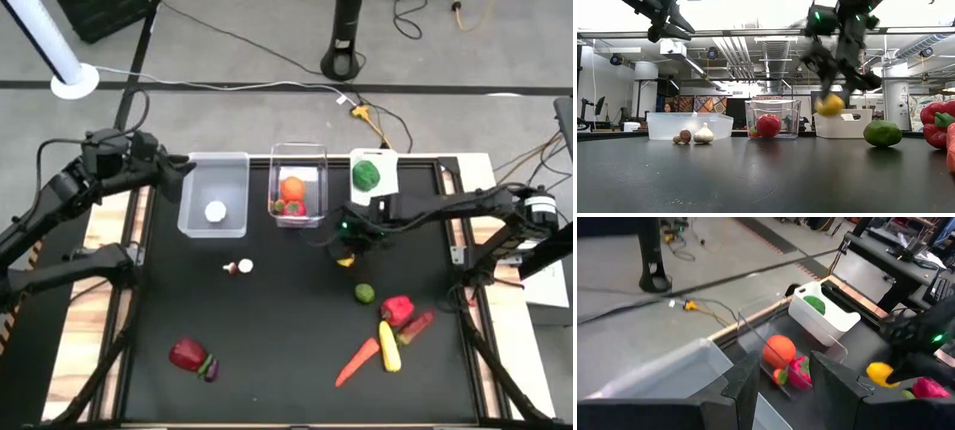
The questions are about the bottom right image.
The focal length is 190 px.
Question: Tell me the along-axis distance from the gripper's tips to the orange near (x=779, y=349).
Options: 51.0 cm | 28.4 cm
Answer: 28.4 cm

